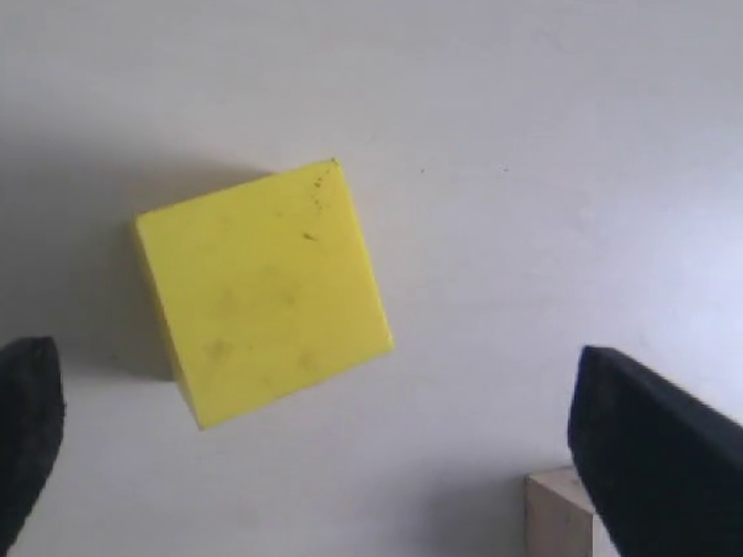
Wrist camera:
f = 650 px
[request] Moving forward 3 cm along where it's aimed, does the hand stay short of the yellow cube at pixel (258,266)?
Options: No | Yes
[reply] Yes
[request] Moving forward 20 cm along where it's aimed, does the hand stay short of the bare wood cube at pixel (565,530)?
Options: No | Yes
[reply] No
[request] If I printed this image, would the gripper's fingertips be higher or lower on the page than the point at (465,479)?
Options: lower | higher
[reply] higher
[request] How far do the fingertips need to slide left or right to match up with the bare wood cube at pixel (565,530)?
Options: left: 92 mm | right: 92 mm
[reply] right: 92 mm
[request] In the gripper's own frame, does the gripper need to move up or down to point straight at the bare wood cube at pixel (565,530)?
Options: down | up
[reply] down
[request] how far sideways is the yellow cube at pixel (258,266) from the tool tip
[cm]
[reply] Left: 1.8 cm
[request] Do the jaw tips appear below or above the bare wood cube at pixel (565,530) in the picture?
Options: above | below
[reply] above
